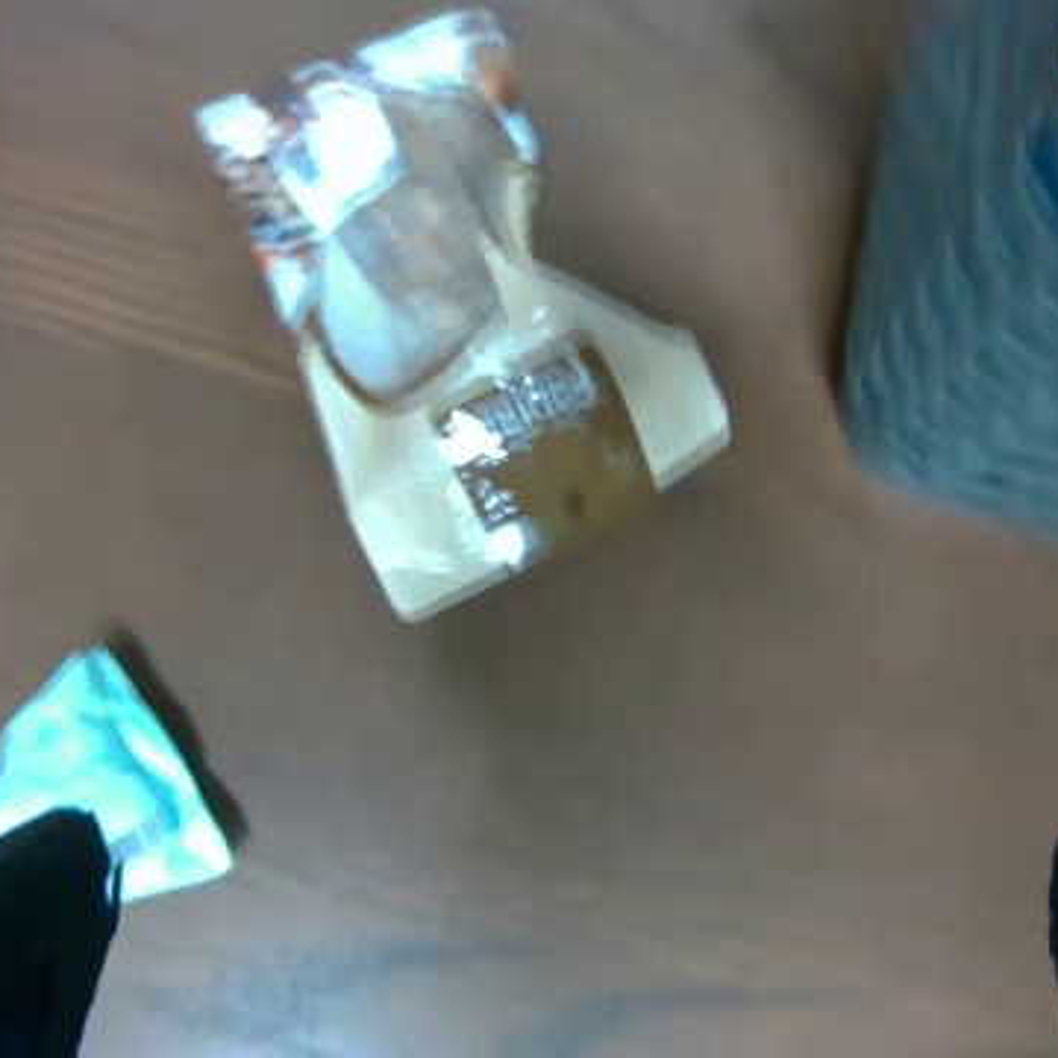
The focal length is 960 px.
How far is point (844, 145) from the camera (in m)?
0.456
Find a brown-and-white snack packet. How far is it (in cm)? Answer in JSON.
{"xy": [515, 407], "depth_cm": 35.3}
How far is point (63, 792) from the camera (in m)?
0.289
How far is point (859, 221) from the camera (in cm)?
44.3
